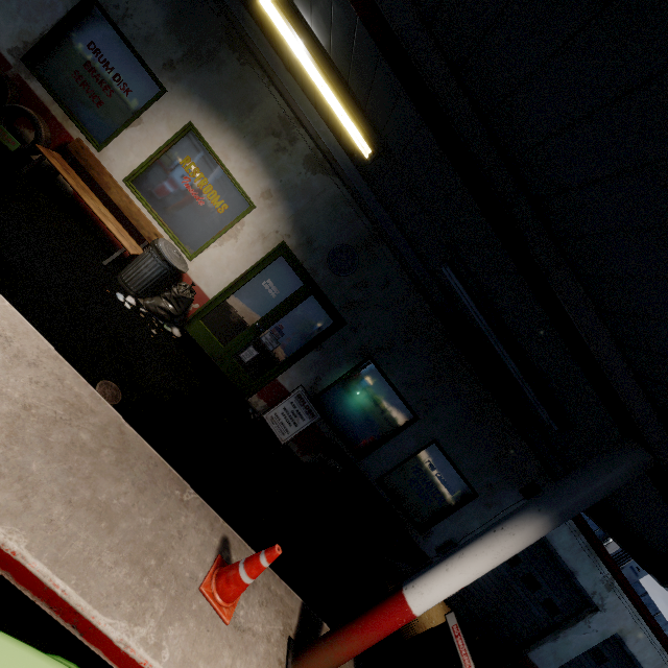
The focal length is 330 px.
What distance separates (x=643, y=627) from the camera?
9.36m

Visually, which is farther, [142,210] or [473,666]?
[142,210]

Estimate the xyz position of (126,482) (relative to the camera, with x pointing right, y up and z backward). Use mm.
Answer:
(-1912, -1372, -3082)

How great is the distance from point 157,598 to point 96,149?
663cm

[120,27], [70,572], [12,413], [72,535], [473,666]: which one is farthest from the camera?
[120,27]

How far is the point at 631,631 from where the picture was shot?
9.38 metres

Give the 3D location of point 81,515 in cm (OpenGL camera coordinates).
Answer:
(-195, -140, -258)

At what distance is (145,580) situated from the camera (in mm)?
2670

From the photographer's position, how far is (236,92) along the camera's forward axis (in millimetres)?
5629

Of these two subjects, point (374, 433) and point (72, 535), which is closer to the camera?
point (72, 535)

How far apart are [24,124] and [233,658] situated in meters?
8.14

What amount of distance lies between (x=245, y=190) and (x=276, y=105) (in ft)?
4.84

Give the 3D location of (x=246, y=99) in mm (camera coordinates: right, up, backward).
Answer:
(-1476, 3968, -5656)

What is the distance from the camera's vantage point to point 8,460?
94.7 inches

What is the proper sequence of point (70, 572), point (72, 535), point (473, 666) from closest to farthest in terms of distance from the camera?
point (70, 572) < point (72, 535) < point (473, 666)

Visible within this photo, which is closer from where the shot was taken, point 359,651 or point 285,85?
point 359,651

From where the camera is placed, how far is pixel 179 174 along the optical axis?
5902mm

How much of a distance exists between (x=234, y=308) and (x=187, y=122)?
3251 millimetres

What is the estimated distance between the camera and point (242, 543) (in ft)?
12.6

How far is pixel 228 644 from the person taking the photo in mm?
2908

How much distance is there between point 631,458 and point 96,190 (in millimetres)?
8193

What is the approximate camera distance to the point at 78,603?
2.23 meters

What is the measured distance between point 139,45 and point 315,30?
3.78 metres
